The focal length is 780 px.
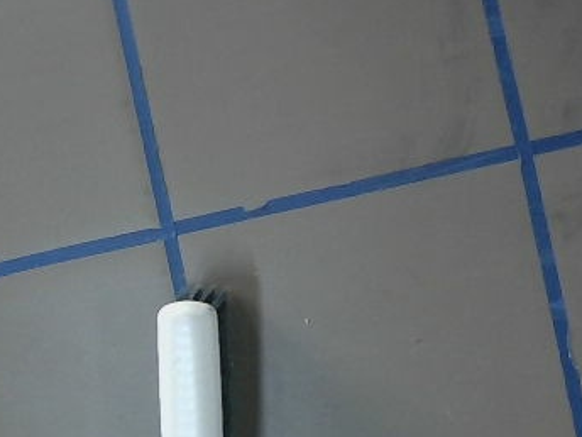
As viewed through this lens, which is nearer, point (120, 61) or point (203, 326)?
point (203, 326)

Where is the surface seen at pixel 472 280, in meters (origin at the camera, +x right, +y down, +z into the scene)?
(0.120, 0.041, 0.516)

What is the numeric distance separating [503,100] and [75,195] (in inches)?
11.68

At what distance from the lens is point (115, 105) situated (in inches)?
21.07

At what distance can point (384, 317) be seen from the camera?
20.67 inches

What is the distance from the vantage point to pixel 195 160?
533 millimetres

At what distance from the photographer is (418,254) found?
1.702 ft

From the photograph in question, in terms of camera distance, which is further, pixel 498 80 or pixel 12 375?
pixel 12 375

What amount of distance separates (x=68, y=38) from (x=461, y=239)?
300mm

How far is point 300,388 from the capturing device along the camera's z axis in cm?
53.6

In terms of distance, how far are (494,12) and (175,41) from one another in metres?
0.214

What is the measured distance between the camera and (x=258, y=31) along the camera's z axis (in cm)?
52.0

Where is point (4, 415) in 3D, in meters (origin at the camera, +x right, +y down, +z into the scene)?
(-0.202, 0.139, 0.565)

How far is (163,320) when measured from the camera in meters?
0.486

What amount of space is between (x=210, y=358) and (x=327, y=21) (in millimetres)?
230

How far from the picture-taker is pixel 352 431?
534 millimetres

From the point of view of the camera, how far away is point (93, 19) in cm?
53.3

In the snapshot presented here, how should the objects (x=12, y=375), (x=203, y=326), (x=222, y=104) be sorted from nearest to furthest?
(x=203, y=326), (x=222, y=104), (x=12, y=375)

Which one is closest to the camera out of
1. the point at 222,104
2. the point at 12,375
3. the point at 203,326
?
the point at 203,326

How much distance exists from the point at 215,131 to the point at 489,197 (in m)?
0.188

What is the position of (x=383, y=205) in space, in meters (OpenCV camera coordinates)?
(0.061, -0.009, 0.519)

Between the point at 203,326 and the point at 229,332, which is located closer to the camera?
the point at 203,326

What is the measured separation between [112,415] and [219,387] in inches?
4.19
